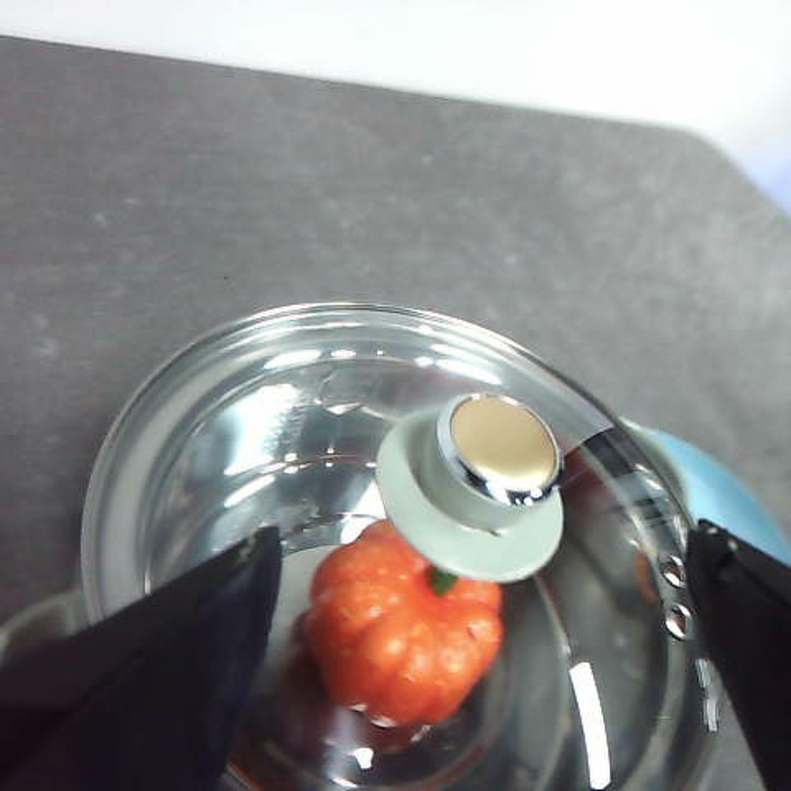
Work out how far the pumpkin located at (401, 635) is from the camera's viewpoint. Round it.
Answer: I'd say 29 cm.
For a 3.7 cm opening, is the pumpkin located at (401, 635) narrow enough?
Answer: no
